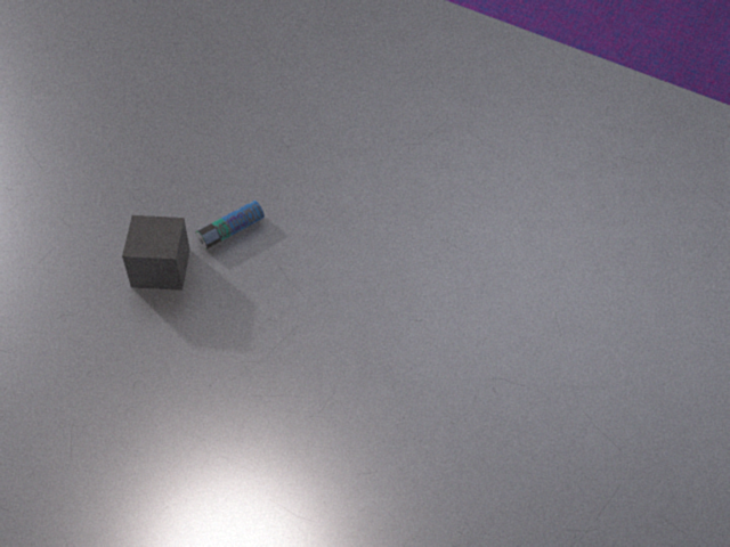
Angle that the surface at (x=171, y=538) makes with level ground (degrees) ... 0
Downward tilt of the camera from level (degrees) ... 54
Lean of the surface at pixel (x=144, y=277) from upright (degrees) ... 0
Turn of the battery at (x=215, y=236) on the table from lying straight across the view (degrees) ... 38
